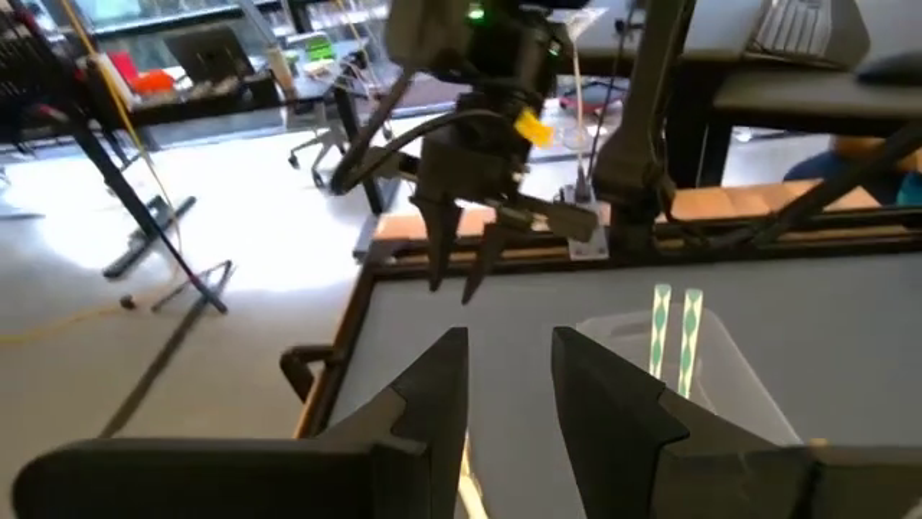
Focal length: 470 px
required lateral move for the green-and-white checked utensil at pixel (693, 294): right
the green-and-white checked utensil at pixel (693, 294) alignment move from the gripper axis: right: 0.205 metres / down: 0.122 metres
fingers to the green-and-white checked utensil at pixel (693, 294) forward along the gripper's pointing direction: 0.308 metres
